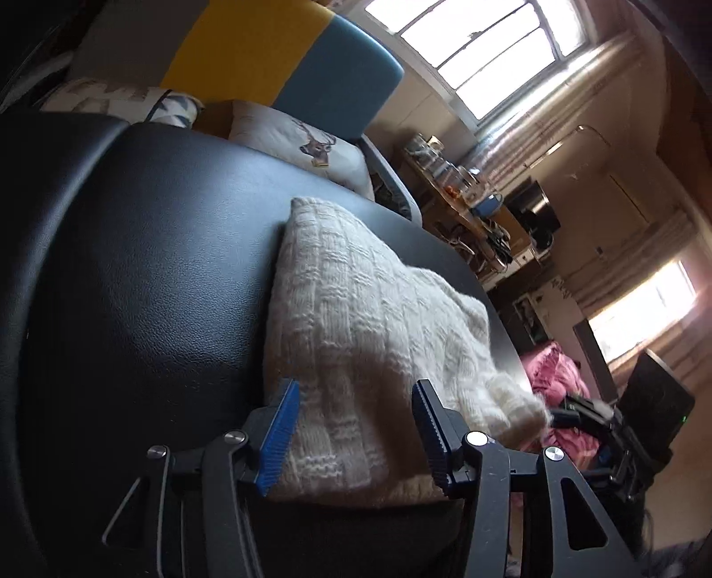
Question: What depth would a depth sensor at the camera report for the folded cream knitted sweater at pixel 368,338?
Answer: roughly 14.3cm

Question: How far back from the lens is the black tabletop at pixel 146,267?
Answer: roughly 17.0cm

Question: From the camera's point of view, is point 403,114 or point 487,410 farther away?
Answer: point 403,114

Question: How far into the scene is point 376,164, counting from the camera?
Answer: roughly 85.5cm

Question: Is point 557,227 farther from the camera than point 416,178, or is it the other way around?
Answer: point 557,227

